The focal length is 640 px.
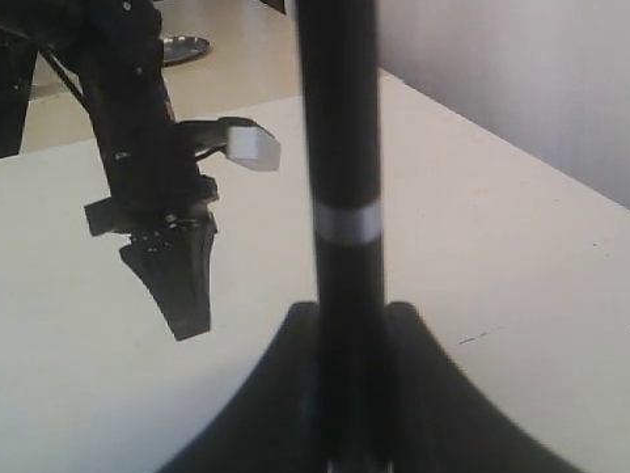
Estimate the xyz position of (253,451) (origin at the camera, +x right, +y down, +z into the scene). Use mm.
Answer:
(-7, 24, 76)

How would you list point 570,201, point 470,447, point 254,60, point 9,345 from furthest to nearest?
1. point 254,60
2. point 570,201
3. point 9,345
4. point 470,447

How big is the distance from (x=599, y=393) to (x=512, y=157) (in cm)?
43.2

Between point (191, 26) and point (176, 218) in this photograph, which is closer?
point (176, 218)

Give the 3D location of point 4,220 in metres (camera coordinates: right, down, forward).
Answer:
(-0.390, -0.021, 0.838)

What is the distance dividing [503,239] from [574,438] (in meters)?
0.264

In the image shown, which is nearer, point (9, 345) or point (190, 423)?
point (190, 423)

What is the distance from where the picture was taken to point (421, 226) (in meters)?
0.725

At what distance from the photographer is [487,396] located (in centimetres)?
49.9

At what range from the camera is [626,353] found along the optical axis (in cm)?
52.3

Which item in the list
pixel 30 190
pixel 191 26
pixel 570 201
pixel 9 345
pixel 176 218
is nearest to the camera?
pixel 176 218

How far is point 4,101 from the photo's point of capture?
1.592 metres

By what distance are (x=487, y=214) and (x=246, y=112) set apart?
0.530m

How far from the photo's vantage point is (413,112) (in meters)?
1.043

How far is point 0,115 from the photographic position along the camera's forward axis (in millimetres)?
1590

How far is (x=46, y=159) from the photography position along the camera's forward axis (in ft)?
3.299

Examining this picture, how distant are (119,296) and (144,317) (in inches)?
2.01

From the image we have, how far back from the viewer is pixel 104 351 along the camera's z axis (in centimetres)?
59.4

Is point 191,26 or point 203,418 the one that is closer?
point 203,418

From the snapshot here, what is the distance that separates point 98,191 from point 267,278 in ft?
1.126

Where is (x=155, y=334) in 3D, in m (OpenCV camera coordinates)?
(-0.145, 0.088, 0.606)

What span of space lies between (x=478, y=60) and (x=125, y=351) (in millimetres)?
769

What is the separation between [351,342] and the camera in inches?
3.74
